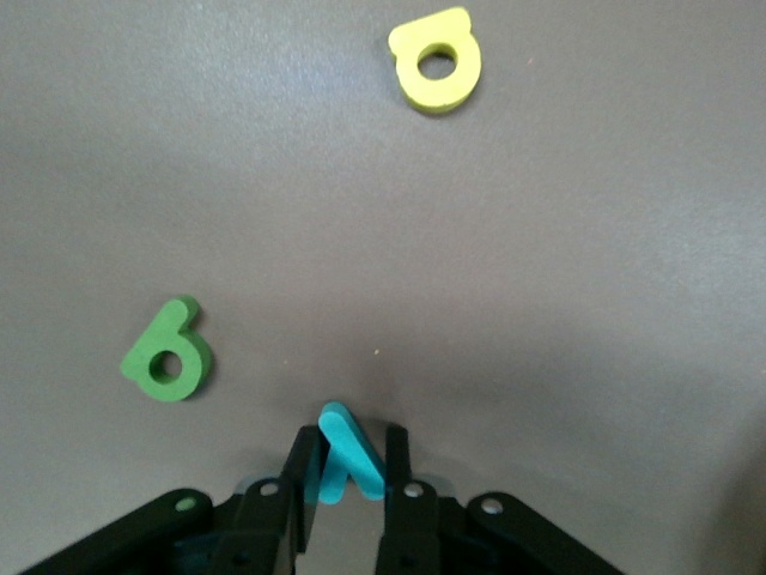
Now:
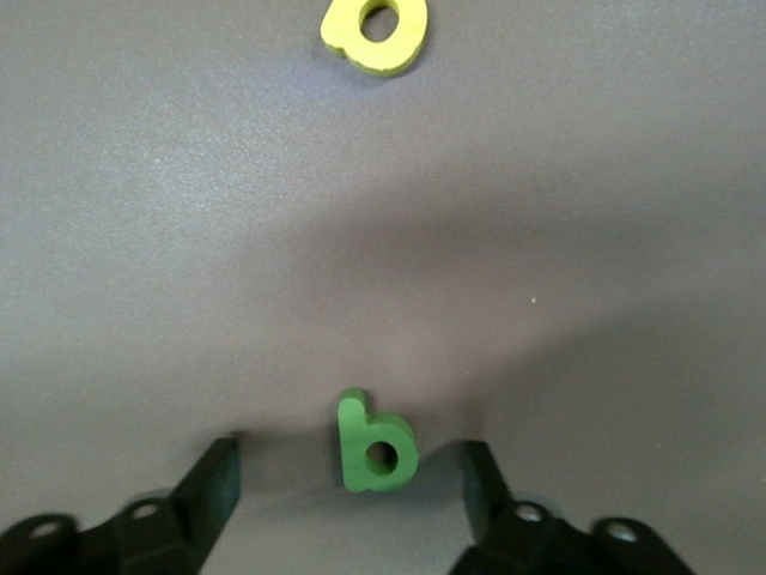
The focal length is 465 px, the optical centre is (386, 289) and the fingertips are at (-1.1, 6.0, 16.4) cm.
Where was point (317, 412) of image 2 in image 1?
[151, 293]
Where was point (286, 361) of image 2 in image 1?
[163, 235]
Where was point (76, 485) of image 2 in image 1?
out of view
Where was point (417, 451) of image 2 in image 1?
[196, 384]
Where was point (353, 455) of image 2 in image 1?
[148, 346]
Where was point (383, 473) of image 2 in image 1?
[157, 380]
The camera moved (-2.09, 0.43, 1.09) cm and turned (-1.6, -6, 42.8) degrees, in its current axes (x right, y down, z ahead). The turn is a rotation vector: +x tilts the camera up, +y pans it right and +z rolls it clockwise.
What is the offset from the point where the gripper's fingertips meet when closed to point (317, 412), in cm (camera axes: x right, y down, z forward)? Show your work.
Match in image 1: (151, 293)
Lens distortion: small
With the camera's turn undone = (151, 293) rotated by (1.6, 6, -42.8) degrees = (263, 416)
Disparity in x = 263 - 317 = -54 px
Pixels from centre = 263 - 386 = -123 px
Depth = (focal length · move right - pixels from centre · move ahead) / disparity = (465 · (-2.09) - (-123) · 1.09) / (-54) = (-971.85 - (-134.07)) / (-54) = -837.78 / (-54) = 15.5 cm
Right of the camera = (x - centre x) · depth / focal length = (317 - 386) · 15.5 / 465 = -2.3 cm
Down from the camera = (y - centre y) · depth / focal length = (412 - 289) · 15.5 / 465 = 4.1 cm
From the fingertips = (right, down, depth) - fingertips = (-2.3, 4.1, 15.5) - (-1.1, 6.0, 16.4) = (-1.2, -1.9, -0.9) cm
Would closing now pinch that exact spot? no
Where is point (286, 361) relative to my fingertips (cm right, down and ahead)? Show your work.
Match in image 1: (163, 235)
Lens distortion: small
With the camera's turn undone = (163, 235) rotated by (1.6, 6, -42.8) degrees = (233, 368)
Disparity in x = 233 - 286 = -53 px
Pixels from centre = 233 - 386 = -153 px
Depth = (focal length · move right - pixels from centre · move ahead) / disparity = (465 · (-2.09) - (-153) · 1.09) / (-53) = (-971.85 - (-166.77)) / (-53) = -805.08 / (-53) = 15.2 cm
Right of the camera = (x - centre x) · depth / focal length = (286 - 386) · 15.2 / 465 = -3.3 cm
Down from the camera = (y - centre y) · depth / focal length = (361 - 289) · 15.2 / 465 = 2.4 cm
From the fingertips = (right, down, depth) - fingertips = (-3.3, 2.4, 15.2) - (-1.1, 6.0, 16.4) = (-2.2, -3.6, -1.2) cm
Would closing now pinch that exact spot? no
